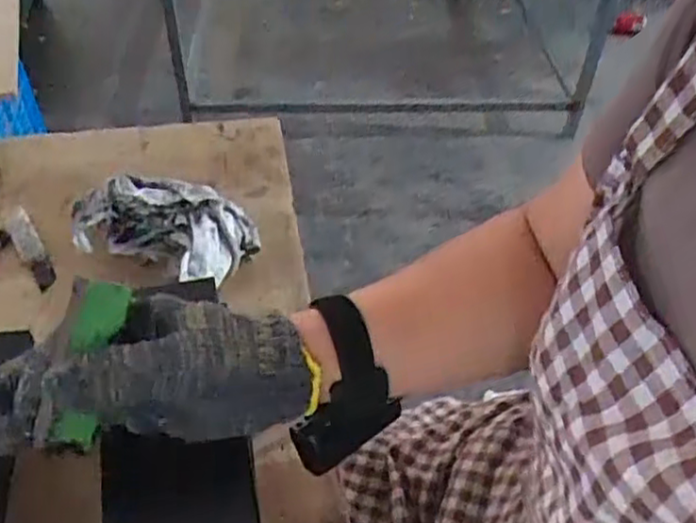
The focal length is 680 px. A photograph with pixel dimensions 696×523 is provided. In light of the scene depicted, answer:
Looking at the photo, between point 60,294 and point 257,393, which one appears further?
point 60,294

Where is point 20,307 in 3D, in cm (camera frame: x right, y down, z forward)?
(-27.9, 3.9, 58.2)

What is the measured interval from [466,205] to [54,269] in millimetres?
1197

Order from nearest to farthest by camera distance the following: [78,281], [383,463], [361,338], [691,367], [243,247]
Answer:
[691,367], [78,281], [361,338], [383,463], [243,247]

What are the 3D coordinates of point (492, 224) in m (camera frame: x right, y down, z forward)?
(0.093, -0.024, 0.439)

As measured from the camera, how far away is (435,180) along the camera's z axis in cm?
166.2

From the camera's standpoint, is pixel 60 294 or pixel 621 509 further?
pixel 60 294

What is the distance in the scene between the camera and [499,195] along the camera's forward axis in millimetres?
1678

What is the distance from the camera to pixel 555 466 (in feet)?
1.011

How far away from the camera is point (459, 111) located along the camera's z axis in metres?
1.807

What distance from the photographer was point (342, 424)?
41.6cm

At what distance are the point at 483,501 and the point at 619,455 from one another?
24.4 cm

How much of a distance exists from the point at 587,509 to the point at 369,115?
151.4 centimetres

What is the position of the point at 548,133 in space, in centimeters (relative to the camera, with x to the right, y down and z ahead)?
(50.1, -31.9, 171.1)

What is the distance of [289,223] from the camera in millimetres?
640

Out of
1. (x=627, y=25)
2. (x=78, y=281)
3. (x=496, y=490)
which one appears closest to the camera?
(x=78, y=281)

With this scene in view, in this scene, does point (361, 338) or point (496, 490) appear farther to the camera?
point (496, 490)

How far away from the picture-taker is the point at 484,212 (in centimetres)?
167.7

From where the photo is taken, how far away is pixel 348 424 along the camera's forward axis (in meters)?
0.418

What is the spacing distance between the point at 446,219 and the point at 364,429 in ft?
4.102

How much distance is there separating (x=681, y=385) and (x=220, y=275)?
40.2 cm

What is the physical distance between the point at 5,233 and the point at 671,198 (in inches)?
22.83

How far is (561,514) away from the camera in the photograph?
29.1 cm
